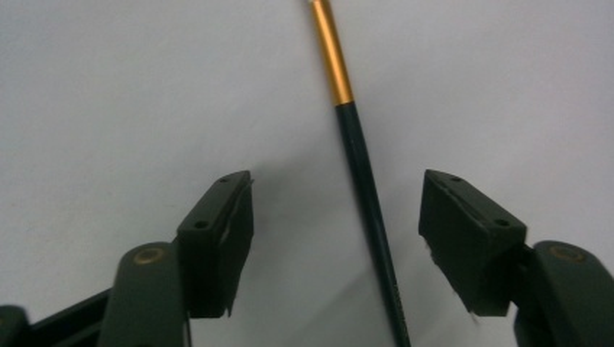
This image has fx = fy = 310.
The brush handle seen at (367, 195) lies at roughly 12.0 cm from the camera.
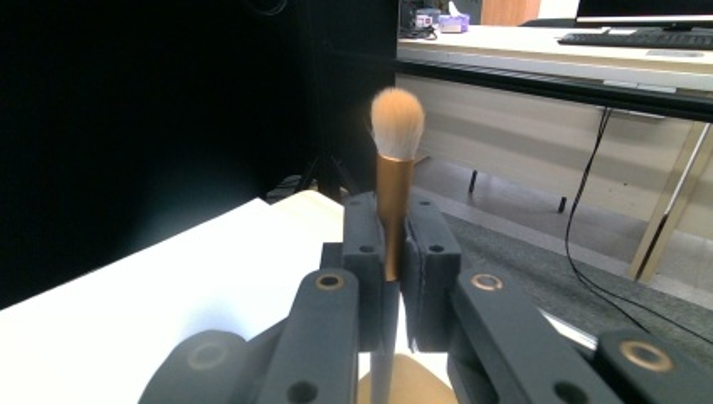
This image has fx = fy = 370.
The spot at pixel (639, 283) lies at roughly 126.0 cm from the camera.
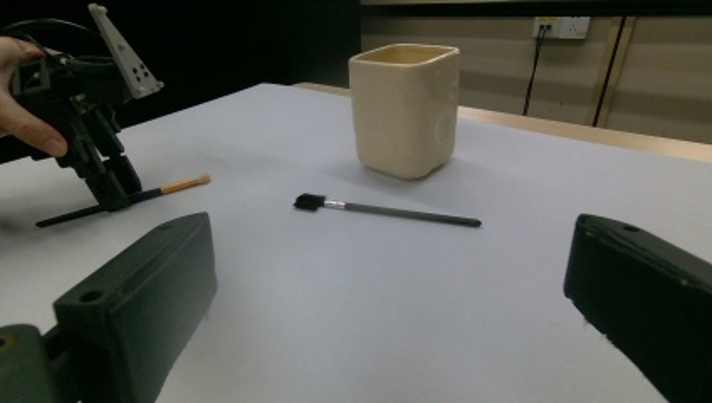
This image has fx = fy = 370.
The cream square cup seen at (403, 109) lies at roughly 30.9 cm from the camera.
